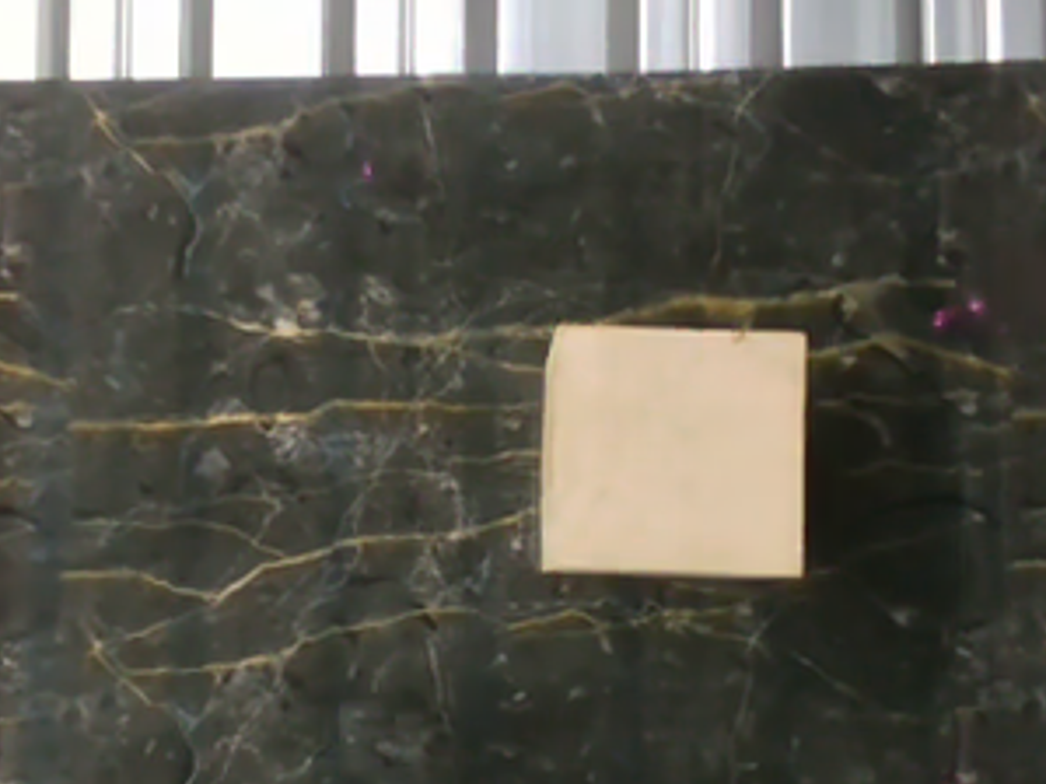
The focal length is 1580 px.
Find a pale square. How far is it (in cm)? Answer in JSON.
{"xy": [673, 400], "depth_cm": 37.4}
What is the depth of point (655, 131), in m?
0.440
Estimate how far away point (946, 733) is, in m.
0.425
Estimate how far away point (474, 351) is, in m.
0.435
